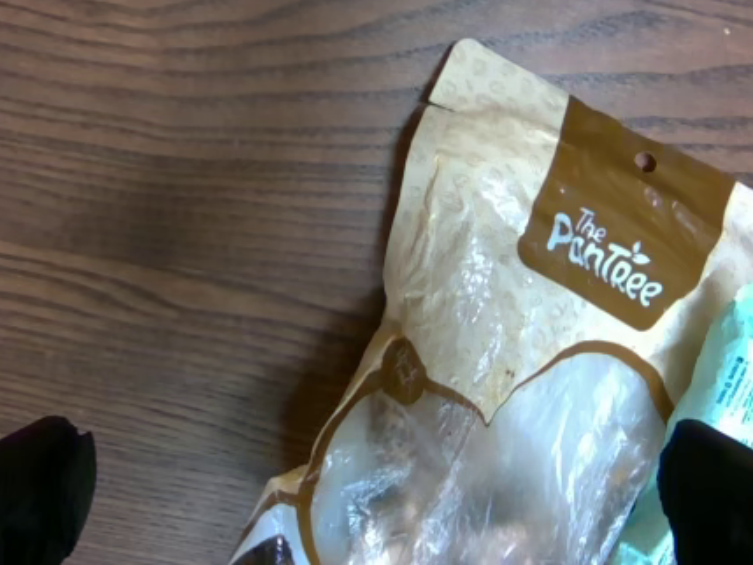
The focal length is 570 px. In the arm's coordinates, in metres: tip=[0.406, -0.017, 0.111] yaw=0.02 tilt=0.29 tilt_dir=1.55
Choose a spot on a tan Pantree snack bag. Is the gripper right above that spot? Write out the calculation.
Tan Pantree snack bag: pixel (578, 243)
Spot straight below the gripper: (351, 290)
Offset right in the picture ≈ 0.072 m
Offset up in the picture ≈ 0.023 m
Picture right, in the arm's axes = (cos(yaw), sin(yaw)) = (cos(0.02), sin(0.02)) = (1.000, 0.020)
Picture up, in the arm's axes = (-sin(yaw), cos(yaw)) = (-0.020, 1.000)
Move = offset right · picture right + offset up · picture up = 0.072 · (1.000, 0.020) + 0.023 · (-0.020, 1.000) = (0.072, 0.024) m
New position = tip + move = (0.406, -0.017) + (0.072, 0.024) = (0.478, 0.007) m
Distance to move = √(0.072² + 0.024²) = 0.076 m
Lined up (within 0.02 m)? 0.076 ≥ 0.02, so no
